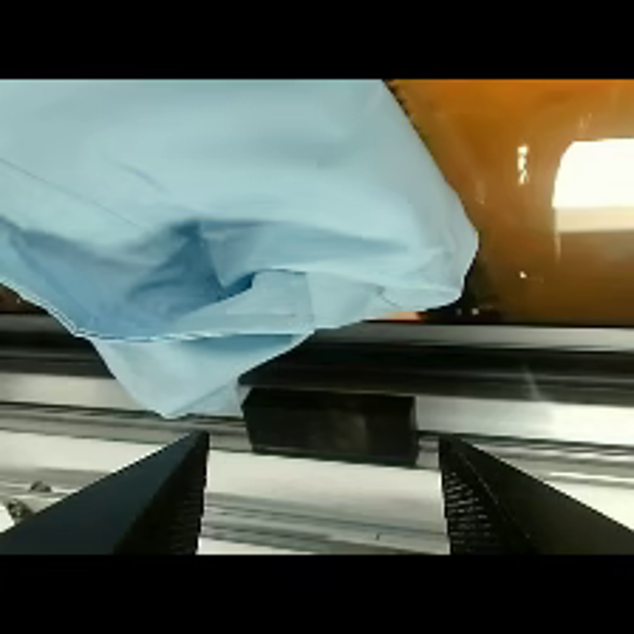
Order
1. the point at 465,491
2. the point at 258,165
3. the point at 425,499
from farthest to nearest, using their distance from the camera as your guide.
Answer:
the point at 425,499, the point at 258,165, the point at 465,491

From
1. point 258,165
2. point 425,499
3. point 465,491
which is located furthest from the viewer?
point 425,499

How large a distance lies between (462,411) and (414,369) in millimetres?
36

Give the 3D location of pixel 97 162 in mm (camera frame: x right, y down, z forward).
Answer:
(-82, -87, 297)

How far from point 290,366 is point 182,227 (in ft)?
0.322

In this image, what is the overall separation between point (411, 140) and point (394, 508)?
0.734 feet

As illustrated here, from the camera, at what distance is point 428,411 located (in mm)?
348

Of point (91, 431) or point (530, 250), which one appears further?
point (91, 431)

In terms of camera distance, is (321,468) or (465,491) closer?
(465,491)

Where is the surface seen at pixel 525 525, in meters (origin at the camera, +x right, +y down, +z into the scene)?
(0.045, 0.031, 0.117)

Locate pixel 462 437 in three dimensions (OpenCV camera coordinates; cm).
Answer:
(10.1, 4.6, 35.1)

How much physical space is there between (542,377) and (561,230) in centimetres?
7.8

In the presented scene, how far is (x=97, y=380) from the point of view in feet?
1.298

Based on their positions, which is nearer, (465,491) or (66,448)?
(465,491)

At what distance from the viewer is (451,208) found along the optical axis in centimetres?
27.8

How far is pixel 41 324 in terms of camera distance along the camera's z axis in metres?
0.384

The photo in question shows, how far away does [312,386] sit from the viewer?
14.10 inches

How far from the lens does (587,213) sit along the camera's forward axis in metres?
0.270

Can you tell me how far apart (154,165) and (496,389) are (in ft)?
0.653

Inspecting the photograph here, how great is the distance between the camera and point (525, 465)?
0.350 meters

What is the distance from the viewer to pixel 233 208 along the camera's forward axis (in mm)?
289

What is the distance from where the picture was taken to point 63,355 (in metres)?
0.393
